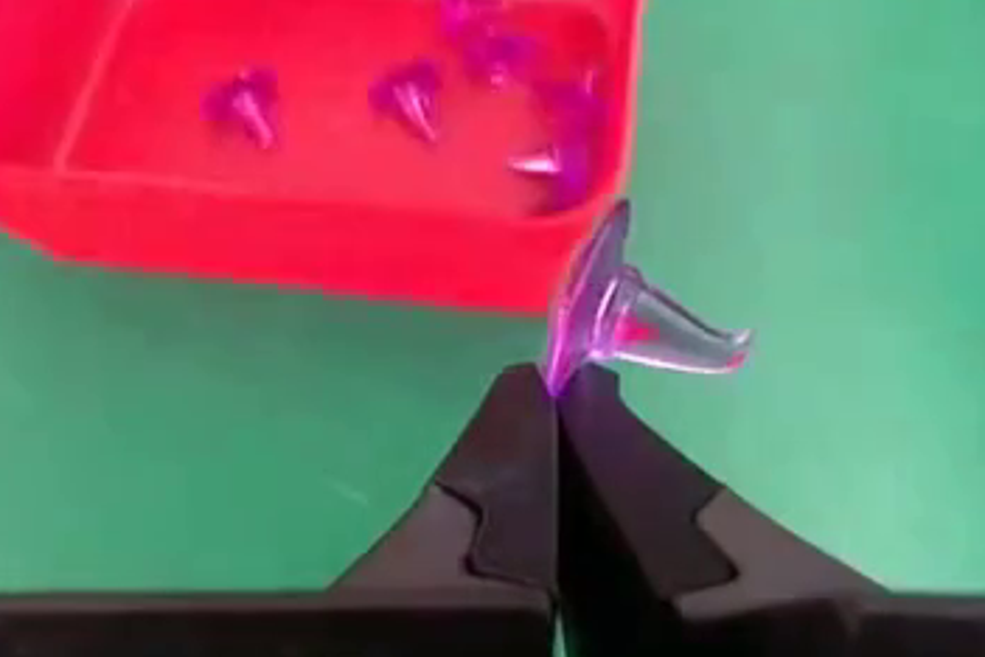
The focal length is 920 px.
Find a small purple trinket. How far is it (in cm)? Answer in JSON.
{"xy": [242, 99], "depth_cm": 28.4}
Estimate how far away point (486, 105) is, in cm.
28.1
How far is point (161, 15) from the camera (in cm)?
30.7
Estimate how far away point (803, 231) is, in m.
0.252
